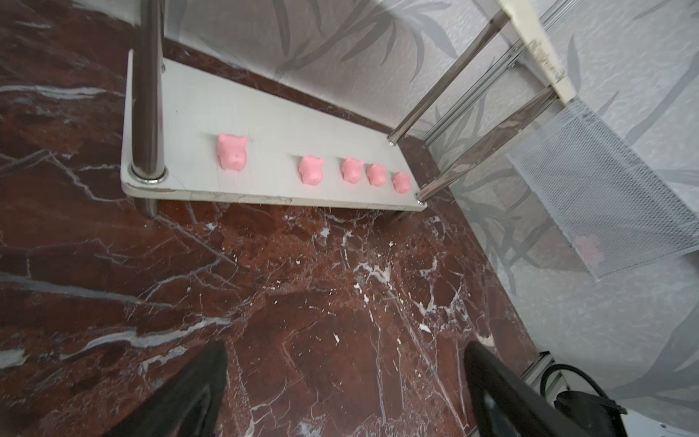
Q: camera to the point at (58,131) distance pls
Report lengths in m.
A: Looks like 0.273 m.
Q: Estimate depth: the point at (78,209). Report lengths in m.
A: Estimated at 0.250 m.
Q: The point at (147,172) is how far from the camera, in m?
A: Around 0.230 m.
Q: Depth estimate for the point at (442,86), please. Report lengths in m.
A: It's roughly 0.495 m from the lens.
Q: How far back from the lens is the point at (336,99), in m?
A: Somewhere near 0.687 m.
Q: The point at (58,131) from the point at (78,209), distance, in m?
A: Estimated: 0.098 m.
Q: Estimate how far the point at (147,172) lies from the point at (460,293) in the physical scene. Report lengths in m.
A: ~0.594 m
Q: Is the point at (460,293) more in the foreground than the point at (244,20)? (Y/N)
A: N.
